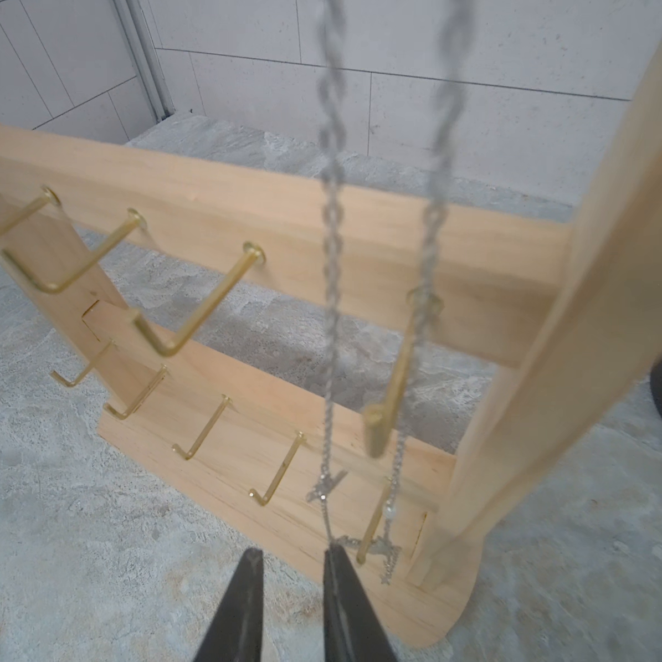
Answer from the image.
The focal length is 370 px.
teleop check: sideways distance from claw to the gold hooks at (203, 308)? Roughly is fine.
2 cm to the left
which way to nudge the arm for the bottom bar at (264, 389), left or right
left
Distance the end effector must still advance to draw level with the bottom bar at (264, 389)? Roughly is fine.
8 cm
For the hand to aim right at the gold hooks at (203, 308), up or down according to its camera?
up
Is the gold hooks at (203, 308) still farther away than 4 cm along the line the tool tip is pointing? Return a boolean.
false
